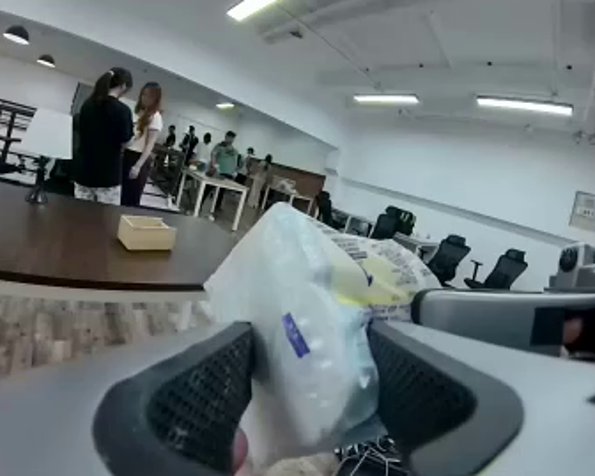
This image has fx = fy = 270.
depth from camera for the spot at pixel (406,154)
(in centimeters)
roughly 465.7 centimeters
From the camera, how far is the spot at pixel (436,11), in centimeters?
roughly 209.1 centimeters
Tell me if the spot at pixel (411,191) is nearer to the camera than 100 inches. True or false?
false
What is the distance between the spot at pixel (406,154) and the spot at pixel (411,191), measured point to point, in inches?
roughly 29.1 inches
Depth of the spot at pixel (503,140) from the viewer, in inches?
roughly 135.9 inches
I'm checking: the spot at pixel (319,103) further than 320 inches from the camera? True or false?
false
